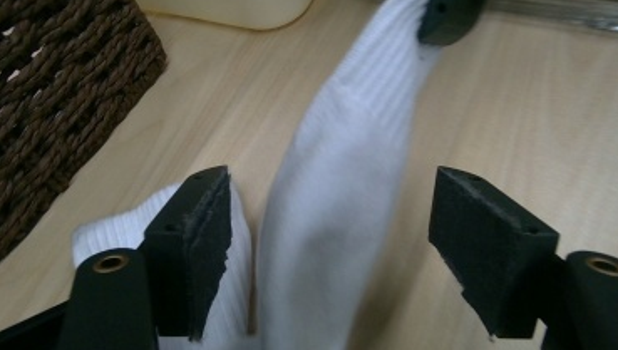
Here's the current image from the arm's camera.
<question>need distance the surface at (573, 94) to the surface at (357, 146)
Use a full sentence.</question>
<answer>The Euclidean distance from the surface at (573, 94) to the surface at (357, 146) measures 11.3 centimetres.</answer>
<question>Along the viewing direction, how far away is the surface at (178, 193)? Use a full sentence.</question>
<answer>Looking through the camera, the surface at (178, 193) is about 8.3 centimetres away.</answer>
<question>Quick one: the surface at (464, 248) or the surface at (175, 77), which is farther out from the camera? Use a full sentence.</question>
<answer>Between the surface at (464, 248) and the surface at (175, 77), the one that lies farther from the camera is the surface at (175, 77).</answer>
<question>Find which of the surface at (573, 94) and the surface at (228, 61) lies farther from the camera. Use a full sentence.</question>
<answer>Given the surface at (573, 94) and the surface at (228, 61), the farther one from the lens is the surface at (228, 61).</answer>
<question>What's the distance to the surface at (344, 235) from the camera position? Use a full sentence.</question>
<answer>From where the picture was taken, the surface at (344, 235) is about 10.6 centimetres away.</answer>
